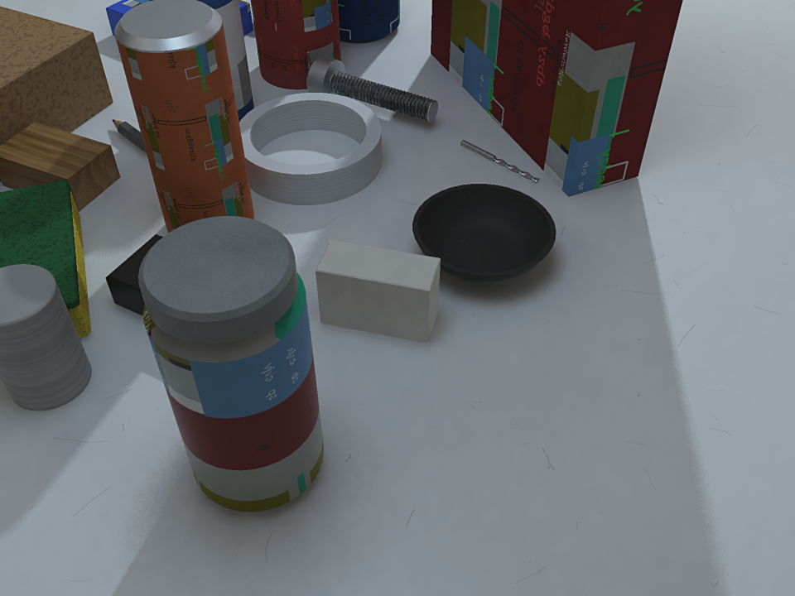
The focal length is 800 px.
Query: What's the range from the camera to the block at 58,162 (centimetres)? Return JSON.
Result: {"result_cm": 49.9}
Query: Depth order question: does the bolt at 368,92 come after point 264,378 going away from the camera? Return JSON.
Result: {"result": true}
Query: Estimate depth: point 580,173. (in centimetres) Return JSON.
Result: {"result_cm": 50.3}
Query: Ranking point 579,495 and point 684,334 by distance from the camera, which comes out farther? Return JSON.
Result: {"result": "point 684,334"}
Query: From where this photo was taken, how far away is the bowl at 484,232 (centimetres)? Return JSON.
Result: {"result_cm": 48.4}
Query: the depth at point 26,73 (centimetres)? Return JSON.
Result: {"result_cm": 51.7}
Query: What depth does the camera see point 584,327 at (centimetres)? Return JSON.
Result: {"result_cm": 43.3}
Query: please estimate depth for point 261,172
(in centimetres) Return JSON.
Result: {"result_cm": 50.1}
